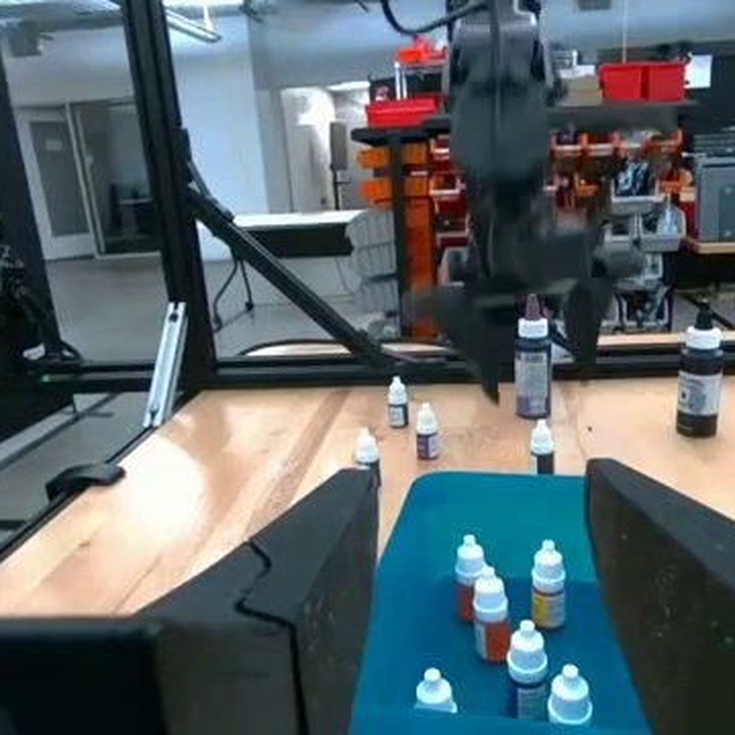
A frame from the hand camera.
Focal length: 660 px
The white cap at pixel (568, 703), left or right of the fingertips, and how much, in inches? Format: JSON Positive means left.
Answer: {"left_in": -2}
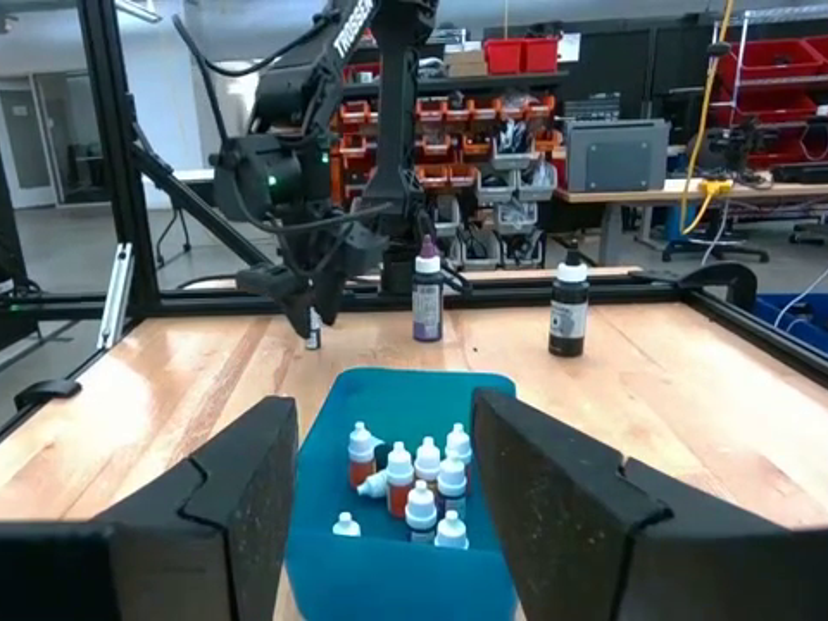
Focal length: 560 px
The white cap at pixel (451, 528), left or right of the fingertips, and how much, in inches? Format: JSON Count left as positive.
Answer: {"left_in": -2}
